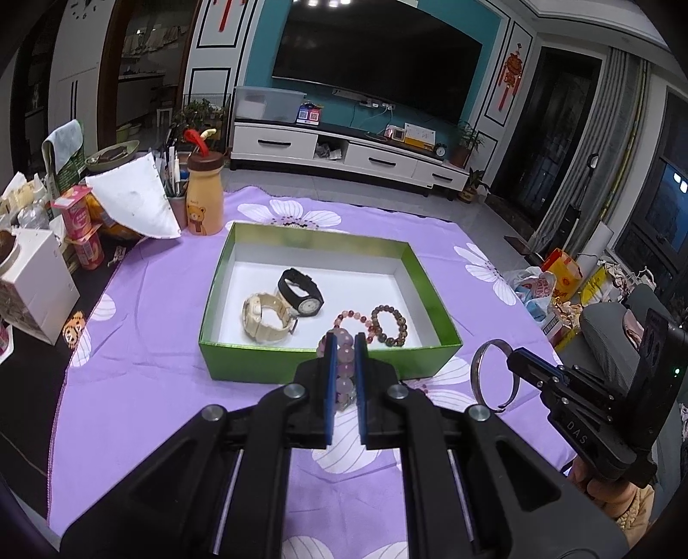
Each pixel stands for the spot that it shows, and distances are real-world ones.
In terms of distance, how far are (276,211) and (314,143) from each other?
4.660 feet

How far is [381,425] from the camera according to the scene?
0.224 ft

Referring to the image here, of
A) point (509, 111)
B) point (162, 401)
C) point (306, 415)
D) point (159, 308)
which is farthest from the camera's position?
point (509, 111)

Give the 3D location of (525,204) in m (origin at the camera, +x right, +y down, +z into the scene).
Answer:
(2.092, -0.779, 2.448)

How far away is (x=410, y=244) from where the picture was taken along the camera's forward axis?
0.575m

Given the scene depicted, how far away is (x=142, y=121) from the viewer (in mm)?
2239

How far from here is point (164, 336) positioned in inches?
10.19

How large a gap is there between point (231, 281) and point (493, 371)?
418 mm

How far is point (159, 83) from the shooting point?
218.5 centimetres

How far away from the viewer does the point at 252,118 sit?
4.965 feet

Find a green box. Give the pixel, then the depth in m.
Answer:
(265, 364), 0.229 m

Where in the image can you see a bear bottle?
(203, 198)

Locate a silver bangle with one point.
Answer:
(484, 374)

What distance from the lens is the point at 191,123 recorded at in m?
1.436

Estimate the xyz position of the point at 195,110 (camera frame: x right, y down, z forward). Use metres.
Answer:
(-1.052, -1.147, 1.389)

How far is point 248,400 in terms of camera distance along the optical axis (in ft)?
0.781

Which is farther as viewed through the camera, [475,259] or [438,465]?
[475,259]

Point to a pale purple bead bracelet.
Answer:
[344, 366]

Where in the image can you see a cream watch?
[264, 315]

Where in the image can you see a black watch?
(300, 293)

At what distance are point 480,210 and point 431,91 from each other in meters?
1.307

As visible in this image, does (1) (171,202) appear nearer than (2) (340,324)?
No

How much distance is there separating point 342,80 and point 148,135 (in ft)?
7.771
